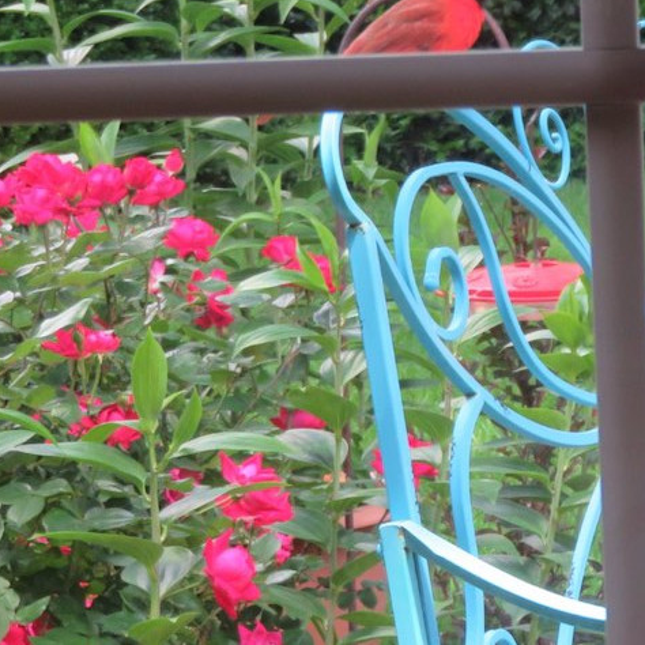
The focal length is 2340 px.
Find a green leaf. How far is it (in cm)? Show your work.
Pixel: (93, 457)
Opposite edges: (17, 448), (144, 471)
Apparent span = √((144 - 17)² + (471 - 448)²) = 129 px
Actual span ≈ 13.0 cm
Distance from the camera = focal length × actual span / apparent span = 2340 × 13.0 / 129 = 235.8 cm
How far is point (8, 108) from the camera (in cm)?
140.0
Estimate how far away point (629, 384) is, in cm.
143.4
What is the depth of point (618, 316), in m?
1.430
